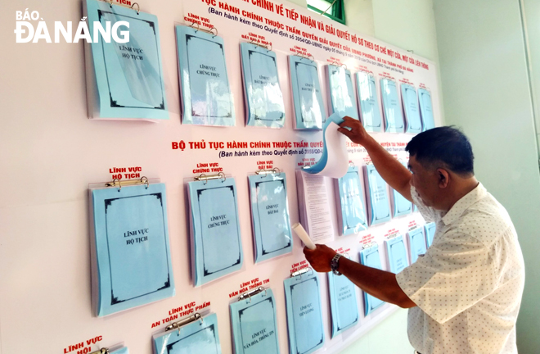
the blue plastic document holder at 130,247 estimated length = 0.29 m.
